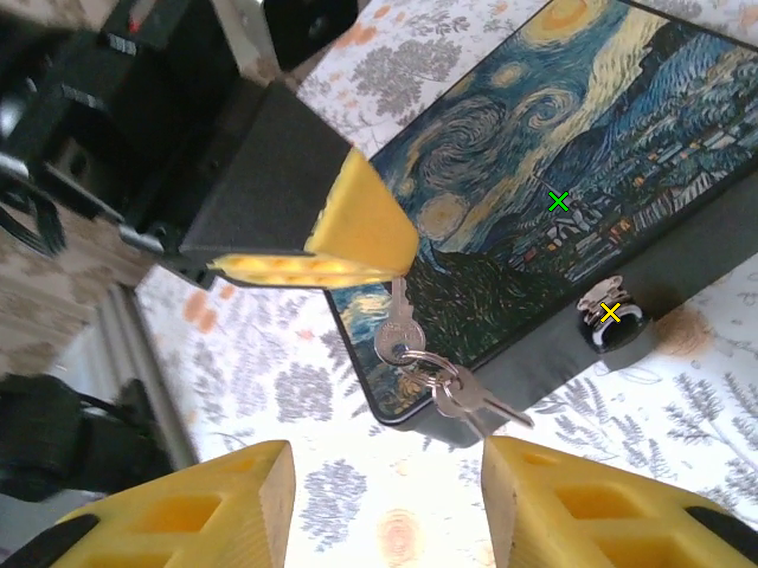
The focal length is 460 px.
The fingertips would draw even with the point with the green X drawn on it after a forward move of 15.1 cm.
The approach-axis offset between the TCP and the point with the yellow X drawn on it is 12.0 cm.
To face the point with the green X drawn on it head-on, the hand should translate 8.6 cm right and 1.3 cm up.
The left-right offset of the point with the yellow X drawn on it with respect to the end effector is 10.7 cm right.
